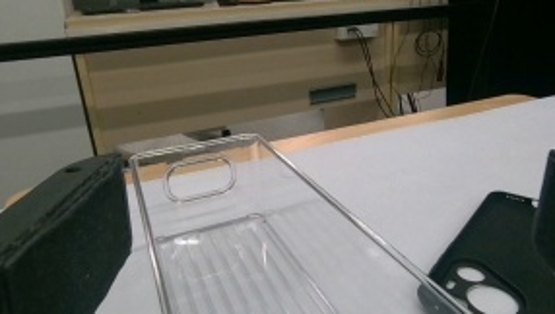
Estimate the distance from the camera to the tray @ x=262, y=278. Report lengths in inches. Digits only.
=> 11.3
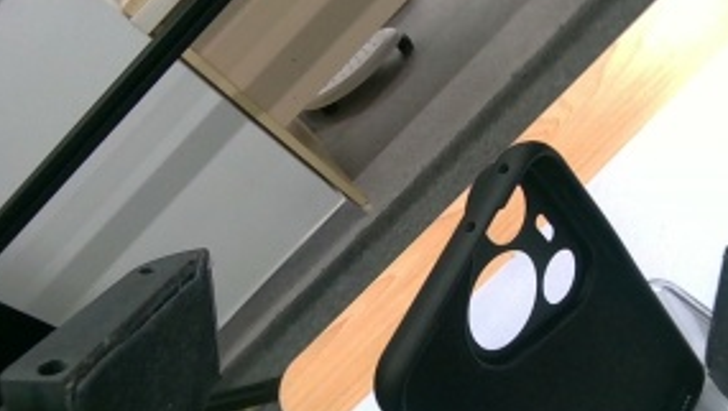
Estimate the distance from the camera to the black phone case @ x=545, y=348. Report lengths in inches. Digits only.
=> 6.3
